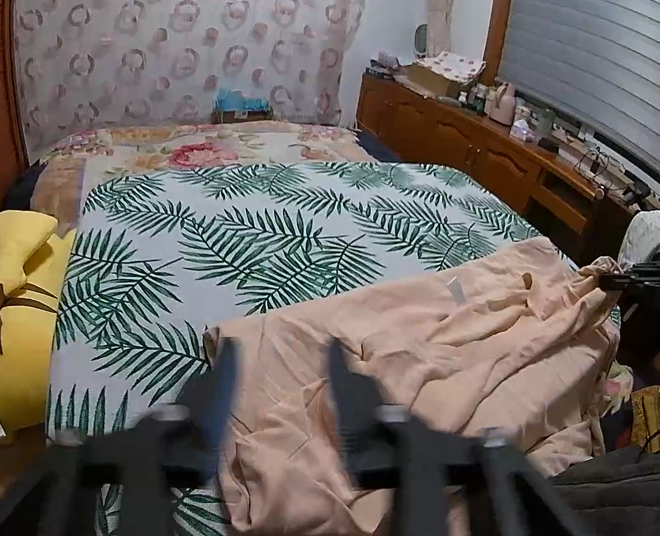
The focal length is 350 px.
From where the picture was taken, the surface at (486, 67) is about 5.7 feet away.
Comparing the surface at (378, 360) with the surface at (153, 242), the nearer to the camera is the surface at (378, 360).
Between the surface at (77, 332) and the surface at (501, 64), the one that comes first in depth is the surface at (77, 332).
